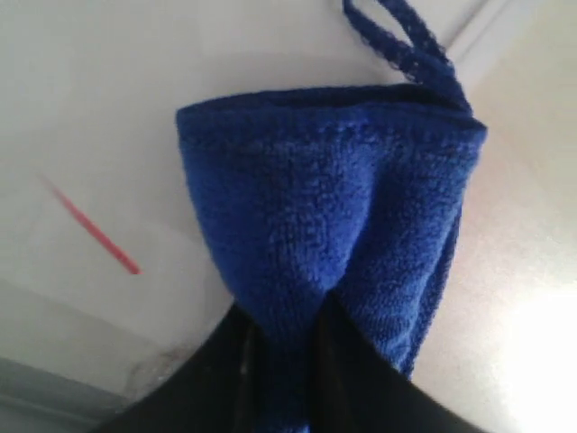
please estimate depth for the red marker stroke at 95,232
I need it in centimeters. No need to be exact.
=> 12 cm.
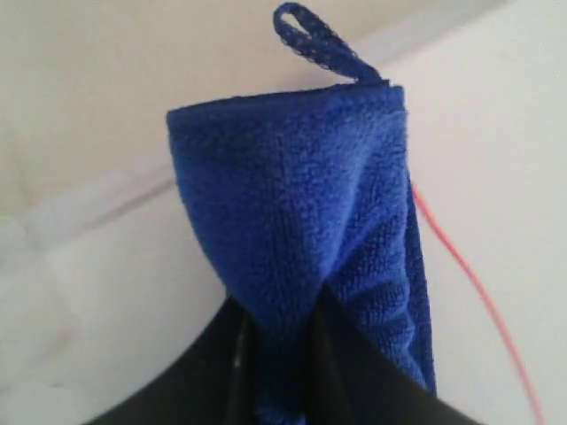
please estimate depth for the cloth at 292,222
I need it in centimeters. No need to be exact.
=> 9 cm.
